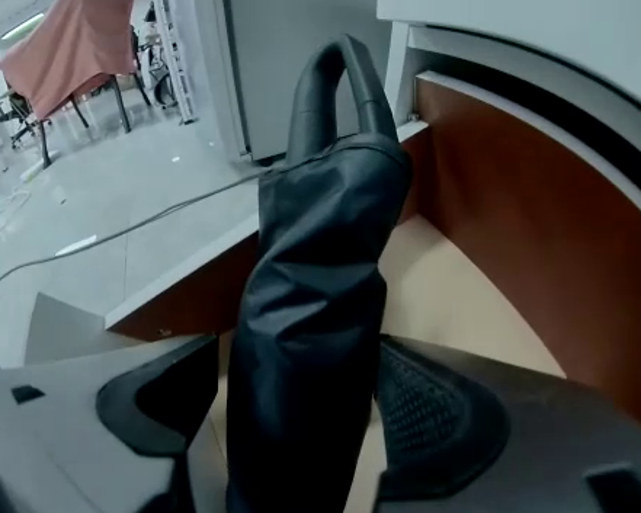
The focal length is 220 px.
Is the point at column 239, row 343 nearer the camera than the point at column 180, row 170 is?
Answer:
yes
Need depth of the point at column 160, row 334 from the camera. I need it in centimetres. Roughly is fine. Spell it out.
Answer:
fifteen centimetres
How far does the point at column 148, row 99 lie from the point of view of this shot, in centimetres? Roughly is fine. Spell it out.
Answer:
one hundred three centimetres
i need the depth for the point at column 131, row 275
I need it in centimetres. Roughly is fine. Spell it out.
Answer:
twenty-nine centimetres
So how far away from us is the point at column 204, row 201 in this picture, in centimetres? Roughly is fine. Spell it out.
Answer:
forty-one centimetres
